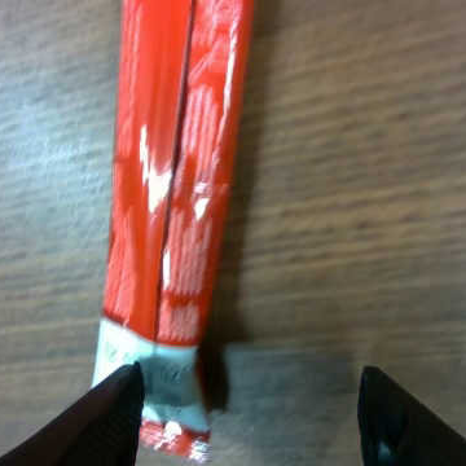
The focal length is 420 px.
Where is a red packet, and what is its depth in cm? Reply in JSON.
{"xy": [185, 36], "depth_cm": 8.2}
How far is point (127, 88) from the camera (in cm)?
8.6
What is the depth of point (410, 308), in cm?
9.6
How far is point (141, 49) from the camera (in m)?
0.084
